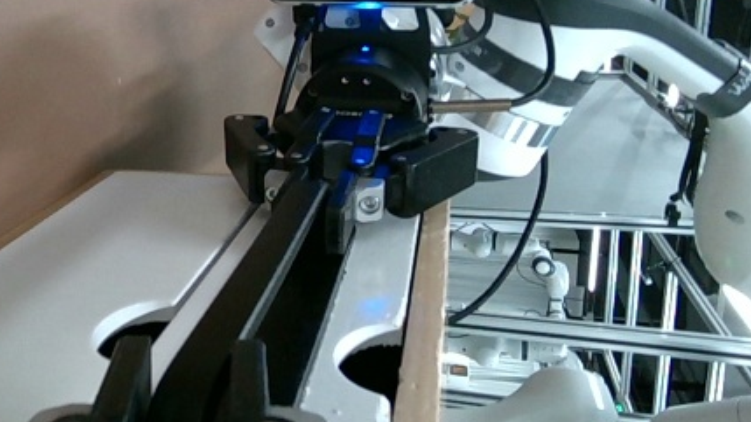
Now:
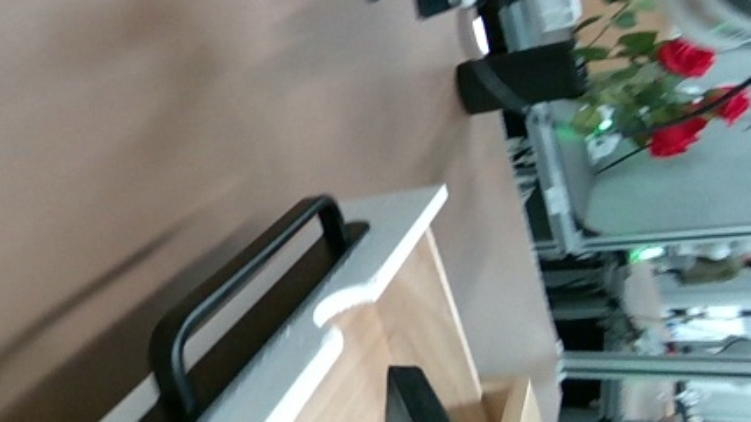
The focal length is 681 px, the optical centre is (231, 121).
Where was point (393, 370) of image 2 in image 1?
on the gripper
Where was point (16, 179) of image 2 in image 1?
out of view
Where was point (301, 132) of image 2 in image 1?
out of view
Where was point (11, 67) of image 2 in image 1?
out of view
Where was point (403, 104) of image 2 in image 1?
out of view
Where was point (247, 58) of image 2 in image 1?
out of view
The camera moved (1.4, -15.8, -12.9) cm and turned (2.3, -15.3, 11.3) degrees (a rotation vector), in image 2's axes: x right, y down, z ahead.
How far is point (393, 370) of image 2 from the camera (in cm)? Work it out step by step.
In image 1: it moves with the camera, so can't triangulate
Estimated depth: about 14.5 cm
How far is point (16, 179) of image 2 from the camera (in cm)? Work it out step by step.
In image 1: out of view, so can't triangulate
Estimated depth: about 38.6 cm
